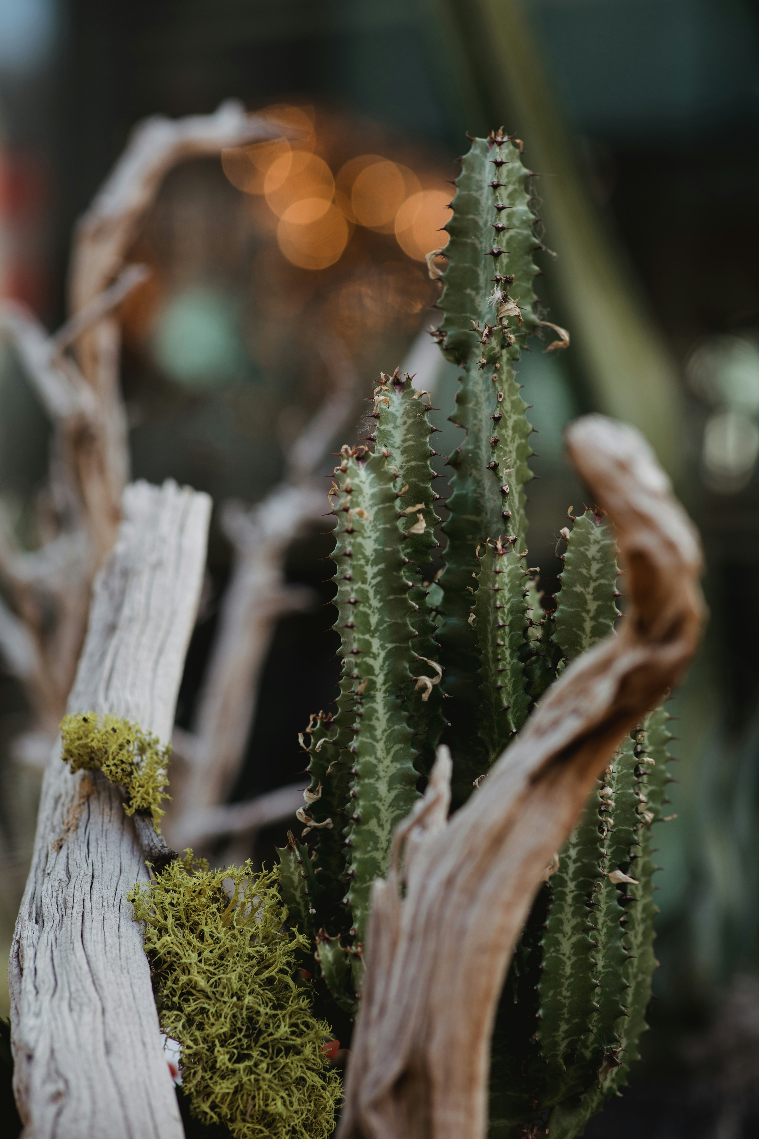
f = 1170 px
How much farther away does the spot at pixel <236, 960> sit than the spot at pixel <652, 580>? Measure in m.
0.073 m.
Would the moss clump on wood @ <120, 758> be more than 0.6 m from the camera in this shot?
Nope.
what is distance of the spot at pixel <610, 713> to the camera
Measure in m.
0.317 m.
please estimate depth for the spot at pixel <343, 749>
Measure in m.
0.390 m.
